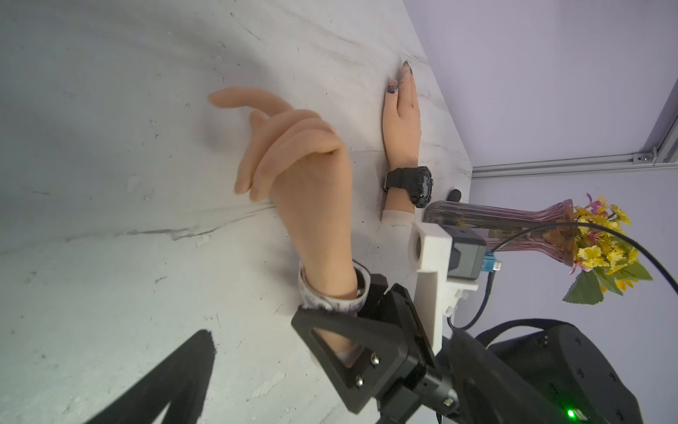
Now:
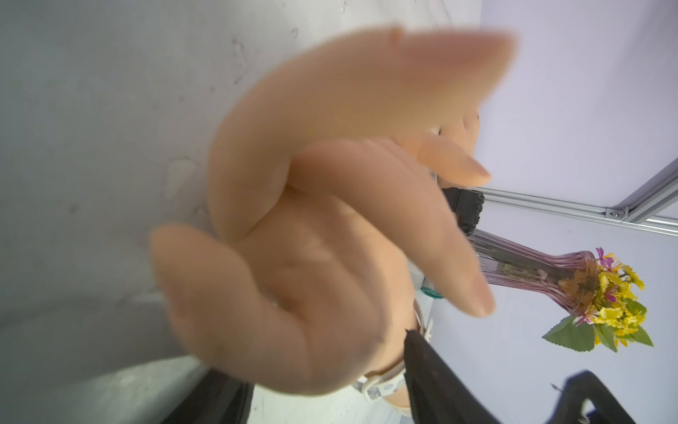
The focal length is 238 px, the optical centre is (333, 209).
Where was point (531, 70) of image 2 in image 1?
[480, 48]
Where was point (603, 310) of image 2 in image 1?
[583, 251]
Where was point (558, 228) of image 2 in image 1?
[583, 187]
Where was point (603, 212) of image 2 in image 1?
[630, 159]
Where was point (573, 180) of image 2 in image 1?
[578, 134]
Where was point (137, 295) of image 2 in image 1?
[121, 235]
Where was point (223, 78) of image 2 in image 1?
[148, 138]
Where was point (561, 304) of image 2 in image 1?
[554, 257]
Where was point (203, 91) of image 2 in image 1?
[138, 145]
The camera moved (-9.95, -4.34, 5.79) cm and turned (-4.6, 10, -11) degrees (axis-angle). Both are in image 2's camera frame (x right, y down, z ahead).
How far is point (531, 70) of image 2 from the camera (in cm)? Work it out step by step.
Same point in image 1: (480, 48)
Lens distortion: small, but non-square pixels can throw off triangulation
Estimated depth ≈ 42.7 cm
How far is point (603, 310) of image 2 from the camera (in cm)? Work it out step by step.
Same point in image 1: (583, 251)
Lens distortion: small
Corrected for the turn = (583, 251) rotated by (4.6, -10, 11) degrees = (497, 263)
Parallax in x = 497 − 603 = -106 px
Pixels from centre = 497 − 333 = 164 px
Depth = (focal length × move right − pixels from centre × move ahead) ÷ parallax = (238 × (-9.95) − 164 × 5.79) ÷ (-106) = (-2368.1 − 949.56) ÷ (-106) = -3317.66 ÷ (-106) = 31.3 cm
